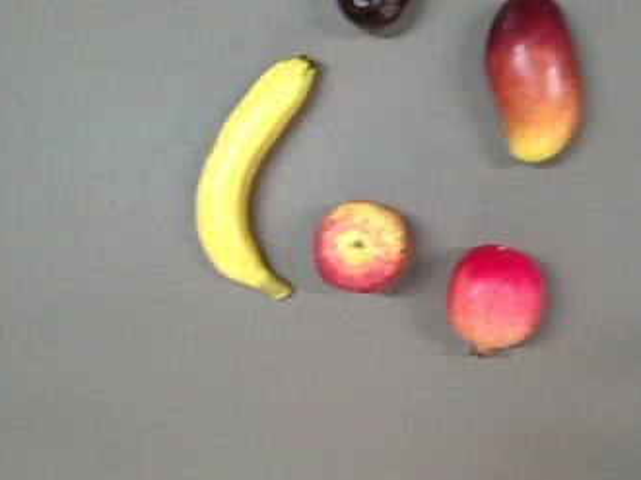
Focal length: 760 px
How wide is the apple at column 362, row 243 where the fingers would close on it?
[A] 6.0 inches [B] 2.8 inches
B
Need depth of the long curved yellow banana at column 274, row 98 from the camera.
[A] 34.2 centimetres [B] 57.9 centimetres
B
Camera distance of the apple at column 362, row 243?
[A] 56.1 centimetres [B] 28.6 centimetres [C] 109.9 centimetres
A
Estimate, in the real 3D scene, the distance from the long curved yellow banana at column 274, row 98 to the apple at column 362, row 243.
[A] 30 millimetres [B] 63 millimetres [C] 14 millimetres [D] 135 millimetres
D
